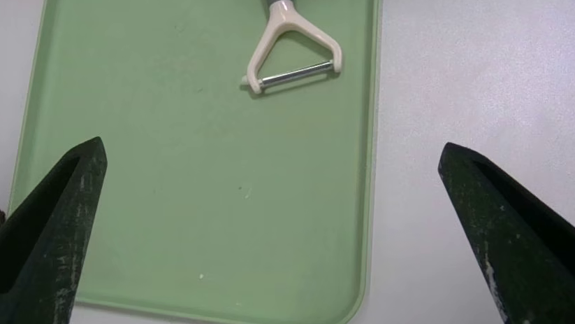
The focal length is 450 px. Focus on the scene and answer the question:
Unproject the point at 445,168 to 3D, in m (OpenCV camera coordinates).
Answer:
(0.042, 0.002, 0.126)

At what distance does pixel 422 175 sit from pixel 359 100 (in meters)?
0.062

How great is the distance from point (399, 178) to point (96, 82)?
0.783ft

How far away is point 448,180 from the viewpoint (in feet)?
0.408

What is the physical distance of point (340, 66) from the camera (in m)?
0.302

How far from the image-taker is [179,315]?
30.0 centimetres

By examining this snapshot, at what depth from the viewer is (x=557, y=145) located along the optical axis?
0.914 feet

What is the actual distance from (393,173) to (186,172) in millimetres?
141

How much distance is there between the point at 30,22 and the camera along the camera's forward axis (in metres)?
0.372

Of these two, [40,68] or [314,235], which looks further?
[40,68]

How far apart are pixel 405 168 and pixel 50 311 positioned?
245 millimetres

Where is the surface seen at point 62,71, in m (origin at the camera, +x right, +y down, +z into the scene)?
(-0.185, -0.075, 0.353)

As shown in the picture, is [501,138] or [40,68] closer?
[501,138]

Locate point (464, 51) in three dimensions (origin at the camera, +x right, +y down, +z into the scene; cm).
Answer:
(11.1, -7.0, 29.8)

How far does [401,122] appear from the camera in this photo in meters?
0.298

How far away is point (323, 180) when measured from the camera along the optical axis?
298mm

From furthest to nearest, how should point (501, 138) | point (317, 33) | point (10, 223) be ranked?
point (317, 33)
point (501, 138)
point (10, 223)

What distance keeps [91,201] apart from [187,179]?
21.2 centimetres

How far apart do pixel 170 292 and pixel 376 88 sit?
19.5 centimetres

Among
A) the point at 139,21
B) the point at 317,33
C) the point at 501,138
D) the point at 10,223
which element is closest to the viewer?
the point at 10,223

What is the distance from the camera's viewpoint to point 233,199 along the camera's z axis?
1.007 ft

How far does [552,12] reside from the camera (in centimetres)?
29.3

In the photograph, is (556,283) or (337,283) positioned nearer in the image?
(556,283)
